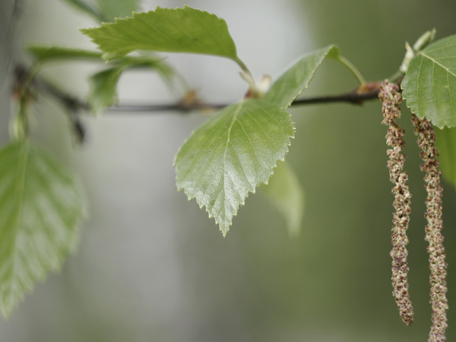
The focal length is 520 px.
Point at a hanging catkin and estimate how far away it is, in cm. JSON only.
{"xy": [400, 198], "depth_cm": 11.9}
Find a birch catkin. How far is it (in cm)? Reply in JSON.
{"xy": [433, 232], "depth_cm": 12.3}
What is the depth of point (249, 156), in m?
0.126
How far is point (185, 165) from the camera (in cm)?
13.3
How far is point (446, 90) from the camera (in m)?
0.123
